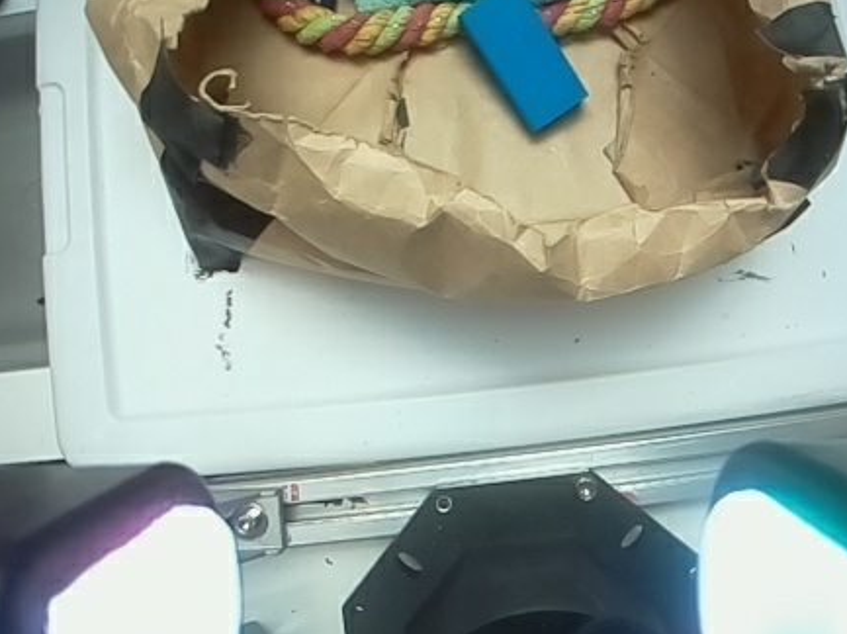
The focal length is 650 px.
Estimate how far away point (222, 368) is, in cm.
30.2
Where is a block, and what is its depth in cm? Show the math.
Pixel: (521, 55)
Opposite edges: (493, 76), (554, 37)
Span in pixels = √((554 - 493)² + (76 - 37)²) = 72 px
Physical span ≈ 3.2 cm
Distance from the camera = focal length × physical span / span in pixels = 650 × 3.2 / 72 = 28.9 cm
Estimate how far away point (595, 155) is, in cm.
29.5
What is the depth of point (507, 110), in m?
0.30
